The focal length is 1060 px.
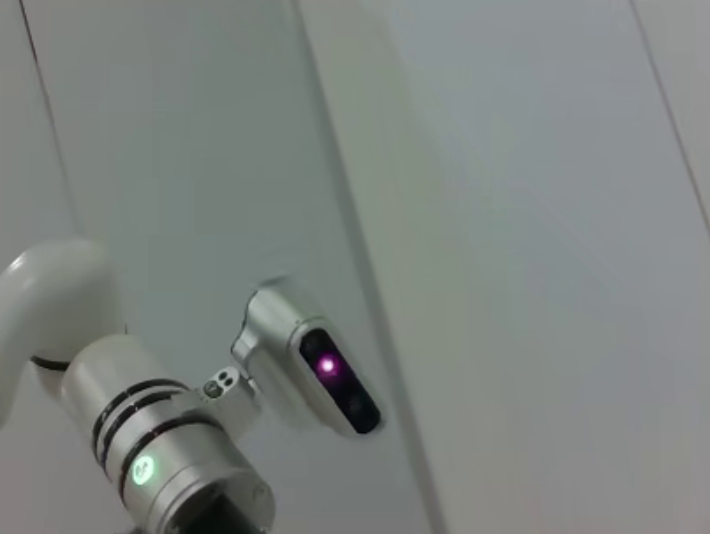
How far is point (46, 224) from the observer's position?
1330mm

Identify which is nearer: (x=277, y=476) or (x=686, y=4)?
(x=686, y=4)

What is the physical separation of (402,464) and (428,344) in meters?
0.211

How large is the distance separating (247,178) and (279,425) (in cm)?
31.9

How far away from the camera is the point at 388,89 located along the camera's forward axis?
112.4 cm

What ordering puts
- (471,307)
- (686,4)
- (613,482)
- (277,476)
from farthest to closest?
1. (277,476)
2. (471,307)
3. (613,482)
4. (686,4)

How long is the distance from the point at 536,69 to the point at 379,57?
1.054ft

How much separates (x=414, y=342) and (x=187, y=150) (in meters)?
0.400

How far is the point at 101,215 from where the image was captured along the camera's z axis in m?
1.341

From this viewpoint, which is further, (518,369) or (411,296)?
(411,296)

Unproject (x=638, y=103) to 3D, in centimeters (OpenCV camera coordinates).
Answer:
(19.0, -11.0, 72.6)

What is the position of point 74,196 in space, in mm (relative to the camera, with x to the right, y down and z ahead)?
(-355, -89, 1342)

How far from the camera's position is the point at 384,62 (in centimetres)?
111.8

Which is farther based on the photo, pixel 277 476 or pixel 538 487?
pixel 277 476

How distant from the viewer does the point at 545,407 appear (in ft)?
3.114

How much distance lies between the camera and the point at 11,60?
1.370 meters

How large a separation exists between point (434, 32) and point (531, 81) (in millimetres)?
173

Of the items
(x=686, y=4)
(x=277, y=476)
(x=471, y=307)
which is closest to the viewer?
(x=686, y=4)

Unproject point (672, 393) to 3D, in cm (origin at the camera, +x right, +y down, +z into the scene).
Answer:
(22.4, 9.0, 76.6)

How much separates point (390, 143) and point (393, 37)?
0.399ft

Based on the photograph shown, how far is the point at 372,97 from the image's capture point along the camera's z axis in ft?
3.848

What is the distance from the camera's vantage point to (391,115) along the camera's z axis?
44.44 inches

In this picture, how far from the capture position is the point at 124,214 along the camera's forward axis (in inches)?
52.94
